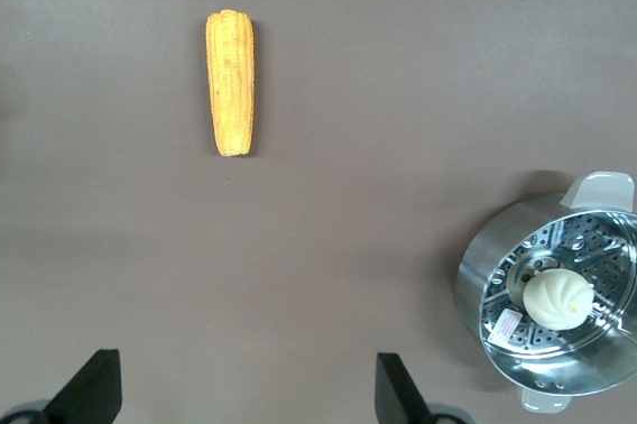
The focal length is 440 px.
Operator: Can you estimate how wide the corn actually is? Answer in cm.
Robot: 4.7 centimeters
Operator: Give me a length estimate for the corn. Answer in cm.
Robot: 15.1 centimeters
